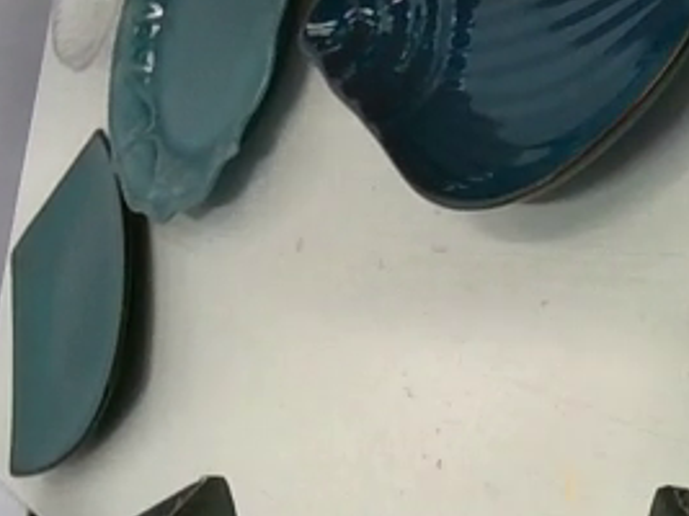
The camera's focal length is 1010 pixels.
Please tell me the depth of the surface at (341,496) as seen from the camera. In centimeters, please. Reply in plain English.
=> Close to 39.8 cm.
Work out which of the surface at (512,506) and the surface at (375,362) is closer to the camera. Reply in plain English.
=> The surface at (512,506) is closer.
Check which of the surface at (171,78) and the surface at (470,264) is farther from the camera. Reply in plain English.
=> The surface at (171,78) is the farther one.
How far into the scene is the surface at (91,83), counting from the camera? In centimeters, please. Reply in plain English.
=> 73.8 cm from the camera.
What's the distance to the surface at (163,297) from the camera position? In centimeters, please. Reply in plain English.
=> Roughly 57.7 cm from the viewpoint.
